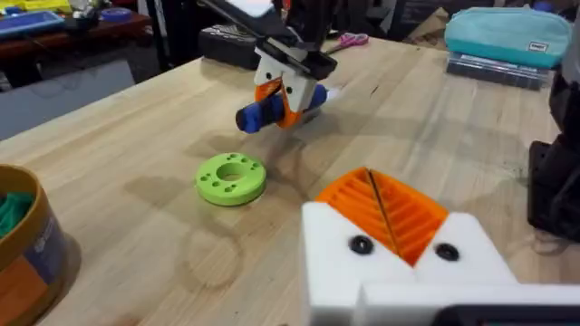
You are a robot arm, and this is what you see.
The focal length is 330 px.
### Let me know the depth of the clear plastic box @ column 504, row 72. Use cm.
69.1cm

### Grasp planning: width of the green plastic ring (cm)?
8.7cm

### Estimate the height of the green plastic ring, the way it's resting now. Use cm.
2.1cm

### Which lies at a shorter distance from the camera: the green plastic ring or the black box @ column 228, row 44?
the green plastic ring

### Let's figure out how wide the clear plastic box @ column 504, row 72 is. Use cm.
4.8cm

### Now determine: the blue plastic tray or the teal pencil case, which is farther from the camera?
the blue plastic tray

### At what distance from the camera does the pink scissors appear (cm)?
88.9cm

